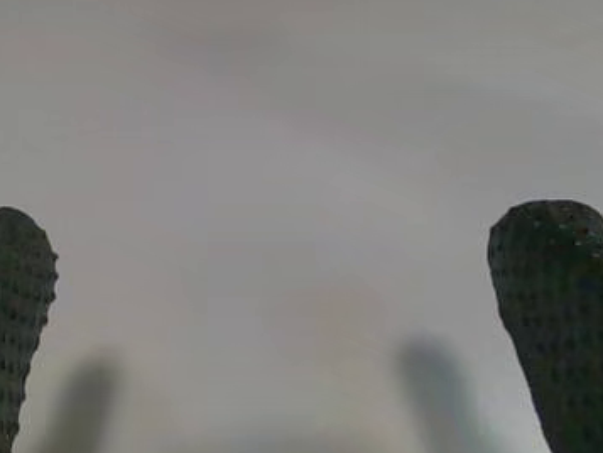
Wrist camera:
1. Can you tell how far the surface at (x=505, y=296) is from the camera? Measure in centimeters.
It's roughly 10.3 centimeters from the lens.
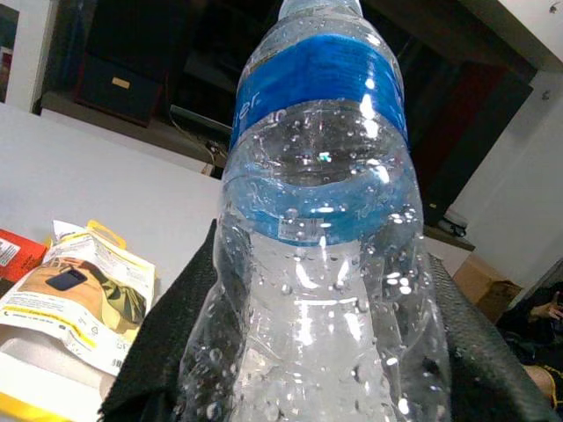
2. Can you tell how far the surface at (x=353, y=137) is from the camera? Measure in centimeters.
It's roughly 7.3 centimeters from the lens.
